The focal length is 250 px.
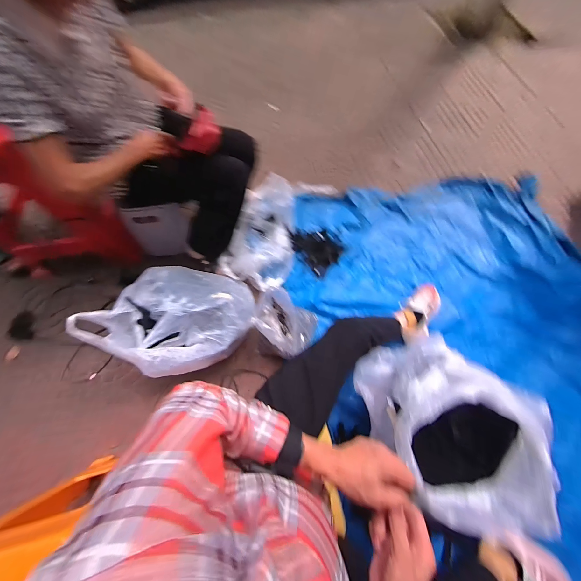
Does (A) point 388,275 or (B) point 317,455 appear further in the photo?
(A) point 388,275

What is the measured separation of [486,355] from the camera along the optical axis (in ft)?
3.044

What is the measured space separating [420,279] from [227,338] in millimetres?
796

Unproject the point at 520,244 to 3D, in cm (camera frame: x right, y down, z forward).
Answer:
(98.8, -19.9, 106.1)

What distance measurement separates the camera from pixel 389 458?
1.076 ft

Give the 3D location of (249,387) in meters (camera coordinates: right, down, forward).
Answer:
(-0.141, 0.336, 0.859)

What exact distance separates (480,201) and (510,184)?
6.17 inches

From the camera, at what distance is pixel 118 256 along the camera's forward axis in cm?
96.8

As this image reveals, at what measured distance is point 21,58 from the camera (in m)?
0.458

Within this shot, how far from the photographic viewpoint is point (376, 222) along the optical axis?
1097mm

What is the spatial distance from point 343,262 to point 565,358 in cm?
94.9

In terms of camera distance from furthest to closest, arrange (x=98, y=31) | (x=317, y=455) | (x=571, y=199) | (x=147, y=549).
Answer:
(x=571, y=199), (x=98, y=31), (x=317, y=455), (x=147, y=549)

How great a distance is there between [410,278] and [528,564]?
33.95 inches

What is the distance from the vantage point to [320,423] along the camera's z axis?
54.8 centimetres

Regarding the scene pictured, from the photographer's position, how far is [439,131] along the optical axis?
1409 millimetres

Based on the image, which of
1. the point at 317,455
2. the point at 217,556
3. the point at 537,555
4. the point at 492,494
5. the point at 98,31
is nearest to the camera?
the point at 217,556

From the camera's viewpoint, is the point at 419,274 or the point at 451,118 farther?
the point at 451,118

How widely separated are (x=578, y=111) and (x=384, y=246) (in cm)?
142.3

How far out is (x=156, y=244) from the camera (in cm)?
96.4

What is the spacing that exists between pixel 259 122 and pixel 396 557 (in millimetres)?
1509

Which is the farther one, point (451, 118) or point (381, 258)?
point (451, 118)

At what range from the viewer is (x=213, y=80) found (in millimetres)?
2191

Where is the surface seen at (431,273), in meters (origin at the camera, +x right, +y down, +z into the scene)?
(0.589, -0.071, 1.031)
